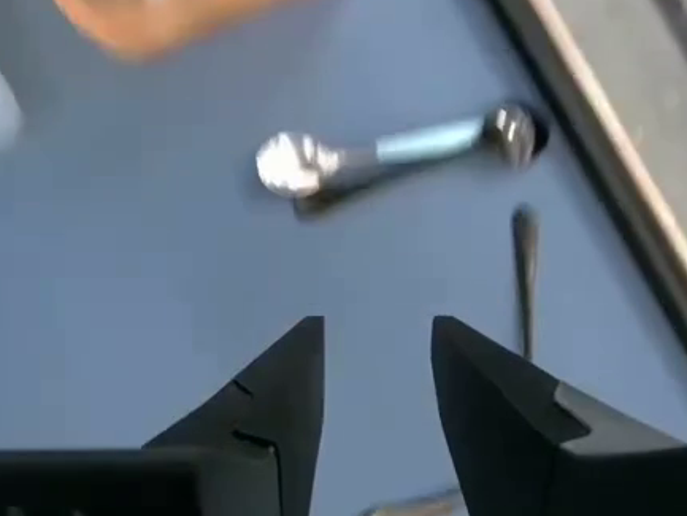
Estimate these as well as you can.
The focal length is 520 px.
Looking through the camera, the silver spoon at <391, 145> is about 0.307 m away.
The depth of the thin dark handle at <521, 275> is 0.326 m.
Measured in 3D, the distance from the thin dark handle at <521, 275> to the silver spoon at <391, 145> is 0.116 m.
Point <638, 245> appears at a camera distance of 0.334 m.
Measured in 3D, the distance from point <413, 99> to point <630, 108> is 1.313 m.
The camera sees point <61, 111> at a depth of 0.280 m.
